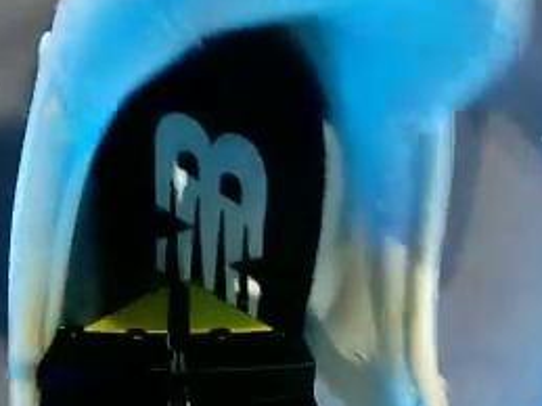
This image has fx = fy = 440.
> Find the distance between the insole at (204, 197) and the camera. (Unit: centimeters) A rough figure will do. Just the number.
12
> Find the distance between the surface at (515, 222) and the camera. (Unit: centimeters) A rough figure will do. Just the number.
22
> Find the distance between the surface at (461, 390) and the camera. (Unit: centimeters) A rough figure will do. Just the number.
24
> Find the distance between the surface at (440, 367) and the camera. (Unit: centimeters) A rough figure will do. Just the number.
23
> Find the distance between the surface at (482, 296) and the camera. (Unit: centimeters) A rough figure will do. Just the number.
23
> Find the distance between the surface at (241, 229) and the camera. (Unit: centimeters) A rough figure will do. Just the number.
12
